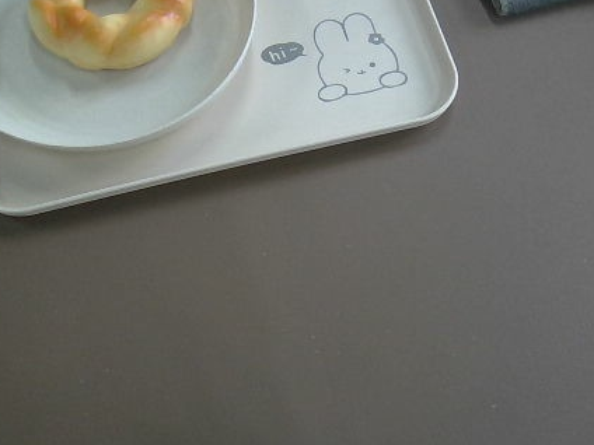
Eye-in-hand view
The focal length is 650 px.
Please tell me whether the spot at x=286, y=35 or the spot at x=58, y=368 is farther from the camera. the spot at x=286, y=35
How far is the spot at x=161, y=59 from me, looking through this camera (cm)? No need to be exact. 43 centimeters
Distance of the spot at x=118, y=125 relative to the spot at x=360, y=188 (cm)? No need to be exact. 15 centimeters
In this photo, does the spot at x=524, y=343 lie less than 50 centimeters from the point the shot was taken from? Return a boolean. true
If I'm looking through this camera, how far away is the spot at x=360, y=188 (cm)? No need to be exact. 40 centimeters
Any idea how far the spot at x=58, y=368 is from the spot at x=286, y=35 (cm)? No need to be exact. 25 centimeters
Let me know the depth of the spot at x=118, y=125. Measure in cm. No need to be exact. 41 centimeters
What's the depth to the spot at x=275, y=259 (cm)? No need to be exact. 38 centimeters
